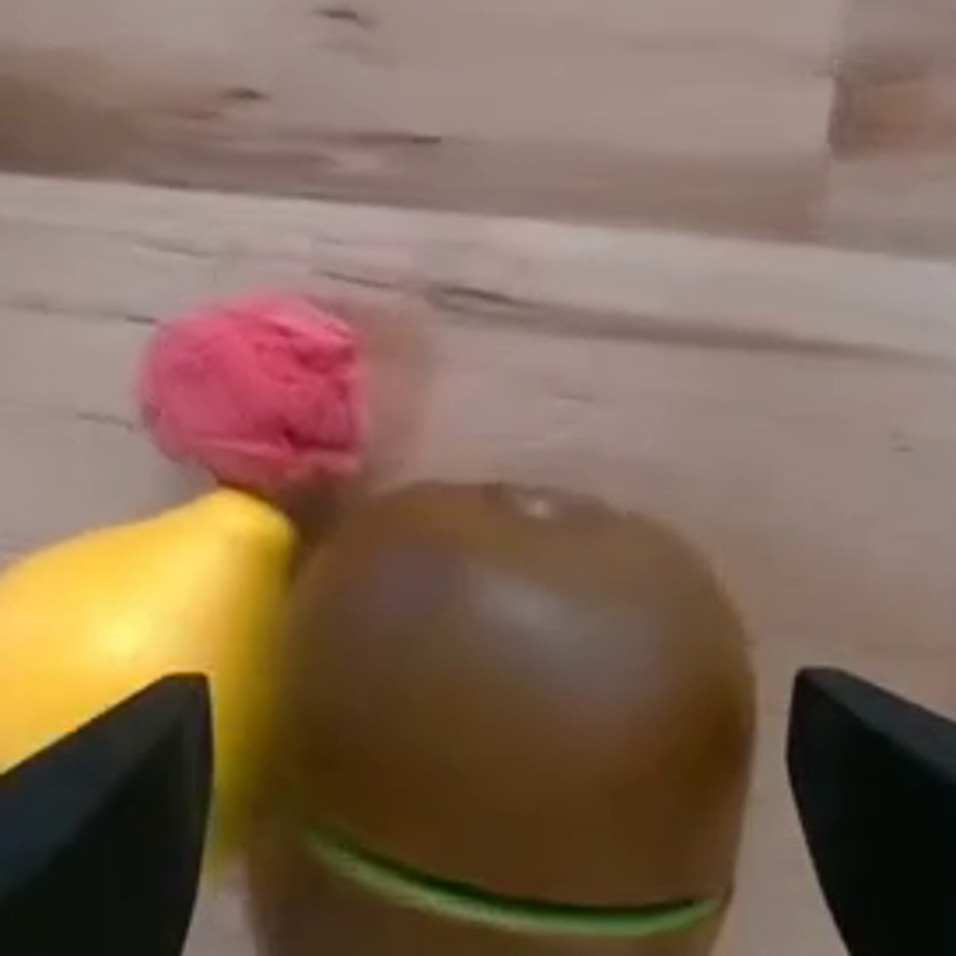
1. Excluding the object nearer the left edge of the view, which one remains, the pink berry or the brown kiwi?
the brown kiwi
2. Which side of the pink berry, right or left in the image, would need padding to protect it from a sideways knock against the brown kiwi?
right
